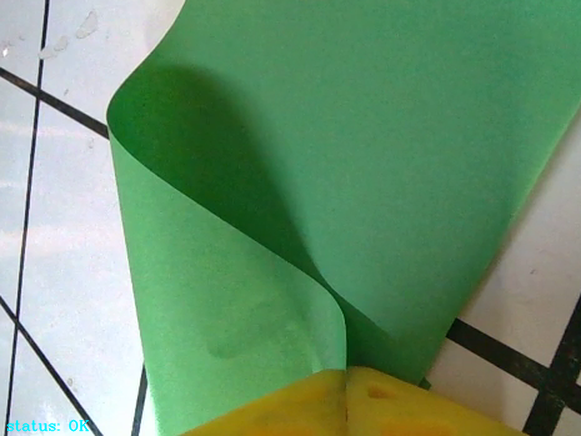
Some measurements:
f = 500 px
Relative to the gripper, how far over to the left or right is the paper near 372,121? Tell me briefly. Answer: 0.5 cm right, roughly.
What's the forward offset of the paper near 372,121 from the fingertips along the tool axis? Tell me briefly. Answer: 1.9 cm more.
